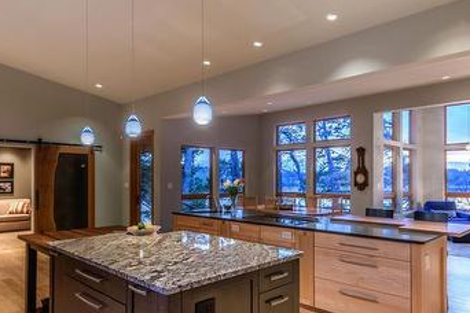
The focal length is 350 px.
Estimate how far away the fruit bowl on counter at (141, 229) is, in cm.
283.0
